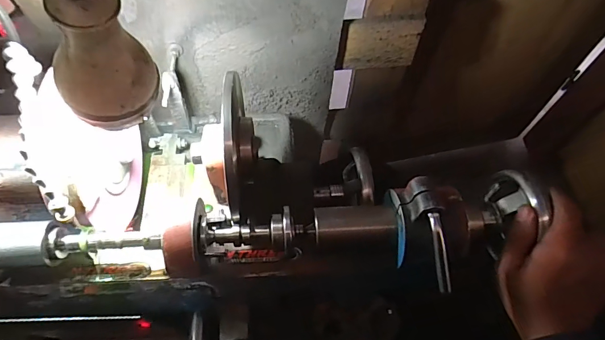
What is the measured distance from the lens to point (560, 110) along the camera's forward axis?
1168 mm

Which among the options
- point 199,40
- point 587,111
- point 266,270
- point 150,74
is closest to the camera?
point 150,74

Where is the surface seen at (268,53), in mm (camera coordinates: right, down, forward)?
(-61, -200, 670)

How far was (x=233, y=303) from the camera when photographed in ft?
1.513

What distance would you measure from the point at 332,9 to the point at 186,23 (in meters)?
0.229

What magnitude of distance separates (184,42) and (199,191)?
0.269 m

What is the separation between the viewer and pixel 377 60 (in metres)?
0.732

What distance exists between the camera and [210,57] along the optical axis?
0.671 metres

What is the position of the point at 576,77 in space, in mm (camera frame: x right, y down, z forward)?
(721, -245, 1094)

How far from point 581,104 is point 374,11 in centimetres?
77.1

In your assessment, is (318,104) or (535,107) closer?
(318,104)

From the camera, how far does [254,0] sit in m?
0.586

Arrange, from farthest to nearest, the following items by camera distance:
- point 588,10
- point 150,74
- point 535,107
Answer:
point 535,107
point 588,10
point 150,74

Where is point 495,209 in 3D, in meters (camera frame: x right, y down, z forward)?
(0.192, 0.040, 0.404)

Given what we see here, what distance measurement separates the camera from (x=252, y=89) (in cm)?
73.9

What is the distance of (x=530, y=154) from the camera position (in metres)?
1.289

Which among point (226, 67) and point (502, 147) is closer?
point (226, 67)

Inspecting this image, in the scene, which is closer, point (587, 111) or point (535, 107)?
point (587, 111)

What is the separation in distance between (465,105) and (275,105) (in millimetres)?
682

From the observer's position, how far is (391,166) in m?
1.045

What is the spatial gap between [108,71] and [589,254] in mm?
426

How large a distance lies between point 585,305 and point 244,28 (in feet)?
1.815

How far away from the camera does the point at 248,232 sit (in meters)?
0.390
